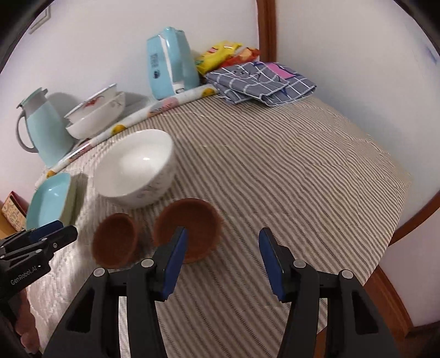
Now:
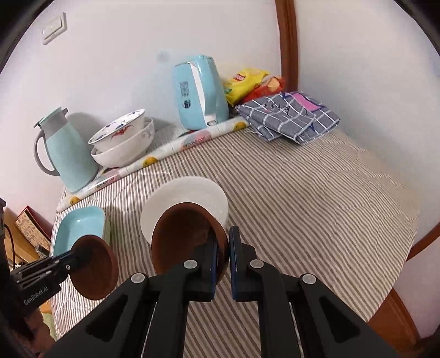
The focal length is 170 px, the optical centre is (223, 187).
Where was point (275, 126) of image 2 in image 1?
[241, 88]
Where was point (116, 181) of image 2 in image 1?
[87, 151]
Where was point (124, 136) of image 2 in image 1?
[94, 106]
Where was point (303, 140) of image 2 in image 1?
[272, 102]
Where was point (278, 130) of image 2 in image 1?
[244, 91]
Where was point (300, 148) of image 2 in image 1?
[269, 110]
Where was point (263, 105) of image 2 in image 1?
[232, 72]
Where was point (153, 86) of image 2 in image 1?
[127, 62]
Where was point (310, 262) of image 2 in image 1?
[270, 217]
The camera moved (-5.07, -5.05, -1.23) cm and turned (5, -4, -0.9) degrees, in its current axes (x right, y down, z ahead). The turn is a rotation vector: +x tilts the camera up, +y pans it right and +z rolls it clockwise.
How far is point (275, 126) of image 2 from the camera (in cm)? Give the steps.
Match in image 1: (241, 88)
Lens distortion: too large to triangulate
Estimated depth ≈ 35.0 cm
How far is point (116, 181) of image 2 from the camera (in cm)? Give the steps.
Match in image 1: (87, 151)
Lens distortion: too large to triangulate
Estimated depth ≈ 35.8 cm
